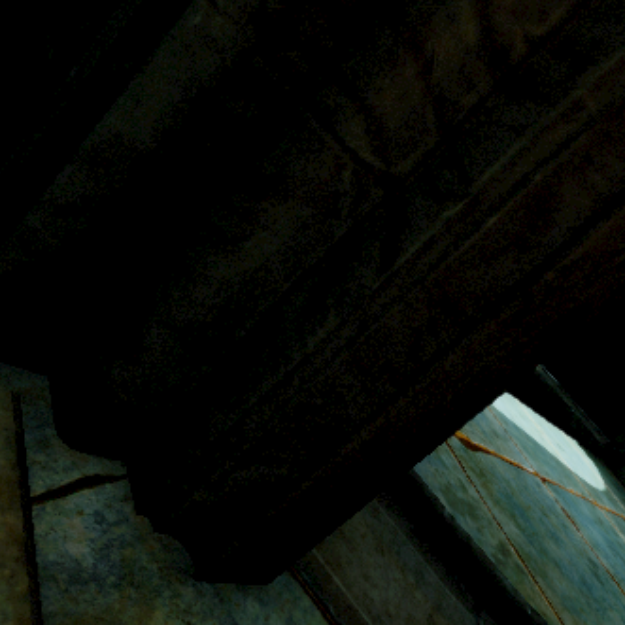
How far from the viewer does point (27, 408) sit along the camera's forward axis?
1084 mm

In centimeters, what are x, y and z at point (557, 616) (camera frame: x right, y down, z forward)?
(108, 133, 247)

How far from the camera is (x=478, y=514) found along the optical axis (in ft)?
8.78

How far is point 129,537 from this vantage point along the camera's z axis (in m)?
1.03

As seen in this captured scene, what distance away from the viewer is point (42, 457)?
102cm

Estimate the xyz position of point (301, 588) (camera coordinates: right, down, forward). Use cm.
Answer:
(-2, 60, 125)

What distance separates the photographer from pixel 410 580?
1.62 metres

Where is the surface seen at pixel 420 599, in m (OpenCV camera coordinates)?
(0.30, 0.80, 1.58)

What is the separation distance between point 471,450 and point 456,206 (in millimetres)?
2799

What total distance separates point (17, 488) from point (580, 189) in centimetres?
84

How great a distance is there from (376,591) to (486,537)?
1.27m

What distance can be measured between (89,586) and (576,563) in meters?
3.26

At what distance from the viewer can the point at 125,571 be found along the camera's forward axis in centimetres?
97

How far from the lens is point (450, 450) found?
3.09 metres

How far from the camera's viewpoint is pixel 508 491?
3.36m

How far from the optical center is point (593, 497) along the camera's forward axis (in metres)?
5.56
